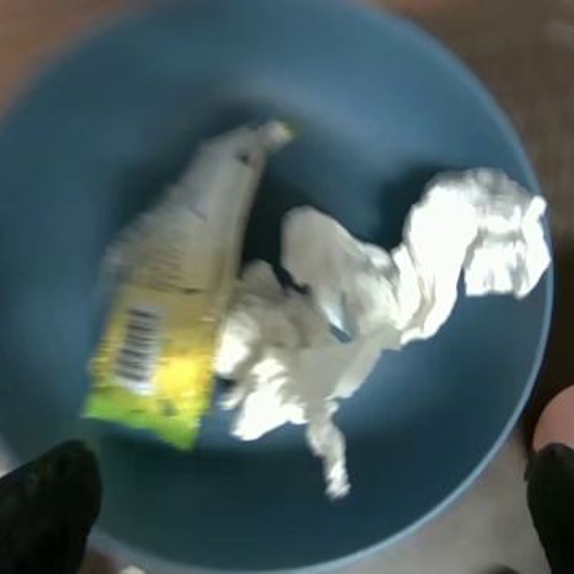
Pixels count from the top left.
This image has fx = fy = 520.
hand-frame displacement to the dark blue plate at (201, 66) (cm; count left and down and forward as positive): (+4.5, -6.1, +16.0)
